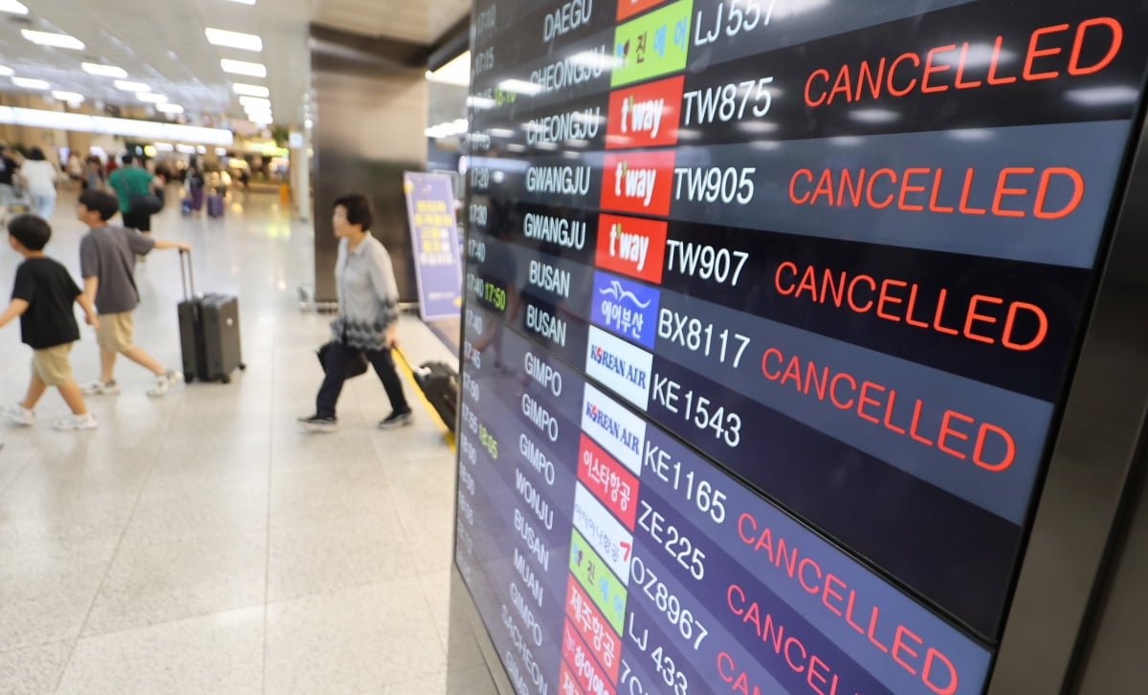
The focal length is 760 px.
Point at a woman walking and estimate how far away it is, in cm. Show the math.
Pixel: (361, 314)
Opposite edges: (363, 195), (379, 424)
Size in the image = √((379 - 363)² + (424 - 195)²) = 230 px
Real size ≈ 145.7 cm
Distance = focal length · real size / size in the image = 760 · 145.7 / 230 = 481.4 cm
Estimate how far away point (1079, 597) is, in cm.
101.6
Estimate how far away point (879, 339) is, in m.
1.159
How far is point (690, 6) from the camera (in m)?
1.421
